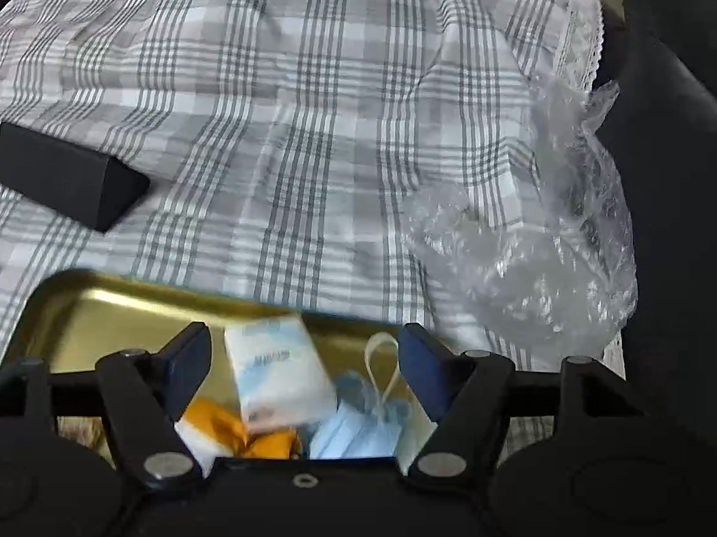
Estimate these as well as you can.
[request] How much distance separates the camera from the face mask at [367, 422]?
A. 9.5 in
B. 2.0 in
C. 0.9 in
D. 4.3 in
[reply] A
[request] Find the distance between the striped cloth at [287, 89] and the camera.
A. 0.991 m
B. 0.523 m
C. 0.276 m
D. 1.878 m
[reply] B
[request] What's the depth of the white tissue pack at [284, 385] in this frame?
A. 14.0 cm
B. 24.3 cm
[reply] B
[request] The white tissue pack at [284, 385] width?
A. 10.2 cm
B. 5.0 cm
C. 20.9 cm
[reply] B
